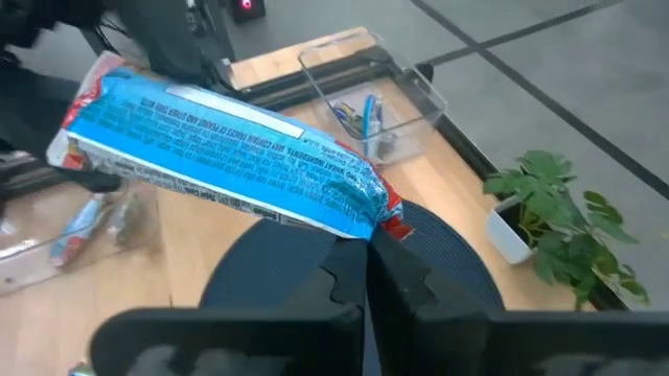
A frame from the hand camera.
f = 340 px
Input: Does a 6 centimetres opening suffice to grasp the bar near <218, 146> across its width?
Options: Yes | No
Output: Yes
Input: What is the real-world size of the bar near <218, 146> at its longest?
Options: 34 centimetres | 15 centimetres | 10 centimetres | 23 centimetres
Output: 10 centimetres
Input: Tell me the distance from the camera to the bar near <218, 146>.
Options: 10 centimetres | 20 centimetres
Output: 10 centimetres
